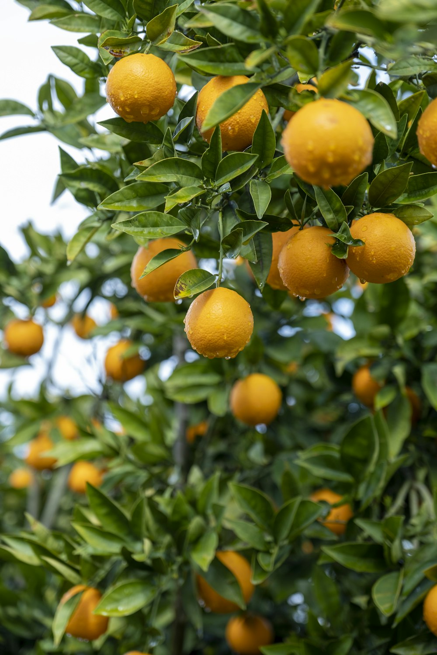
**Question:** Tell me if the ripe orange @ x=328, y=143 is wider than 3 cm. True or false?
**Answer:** true

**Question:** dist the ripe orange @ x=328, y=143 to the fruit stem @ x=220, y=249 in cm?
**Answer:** 18

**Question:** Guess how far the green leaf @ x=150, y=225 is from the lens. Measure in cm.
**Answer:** 89

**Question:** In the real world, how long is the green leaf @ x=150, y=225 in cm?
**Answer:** 7

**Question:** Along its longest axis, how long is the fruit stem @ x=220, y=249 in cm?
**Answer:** 7

